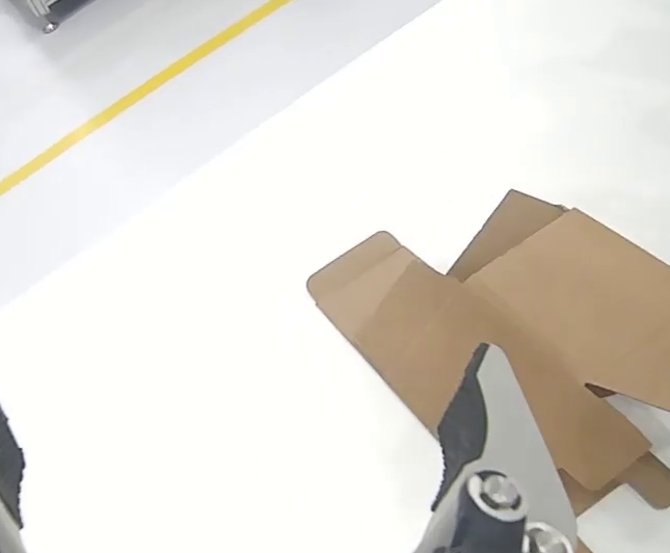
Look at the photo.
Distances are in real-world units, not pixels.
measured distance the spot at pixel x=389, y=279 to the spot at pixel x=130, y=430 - 0.220 meters.
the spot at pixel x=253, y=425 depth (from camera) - 0.331 meters.
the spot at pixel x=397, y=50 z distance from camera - 0.555 meters.
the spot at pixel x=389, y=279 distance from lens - 0.376 meters.
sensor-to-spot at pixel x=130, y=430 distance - 0.339 meters.
